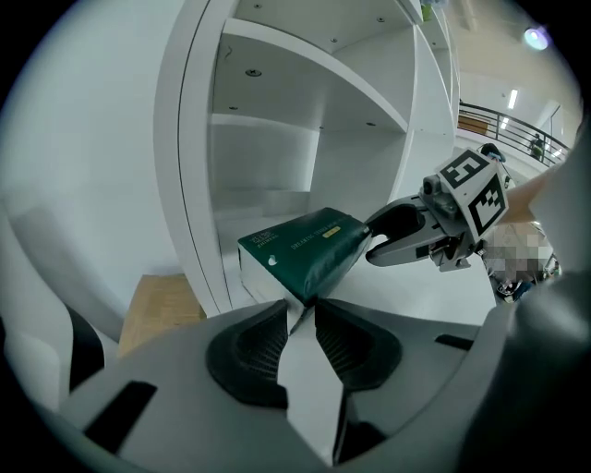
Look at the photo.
Q1. The spot at (265, 200) further away than the pack at (301, 244)?
A1. Yes

Q2. How distant is the pack at (301, 244) from the spot at (238, 115)?
A2. 29.4 centimetres

Q3. Using depth, how far is the spot at (340, 136) from the spot at (388, 208)?
A3. 19.1 centimetres

Q4. Can you estimate how far the spot at (352, 166) is from the spot at (378, 275)?
A4. 22.2 centimetres

Q5. From where the camera stands, is the spot at (238, 115) or the spot at (261, 174) closer?
A5. The spot at (238, 115)

Q6. The spot at (378, 275) further away than the spot at (388, 208)?
A6. Yes

Q7. Give me the range from the camera to the spot at (352, 166).
A7. 25.8 centimetres

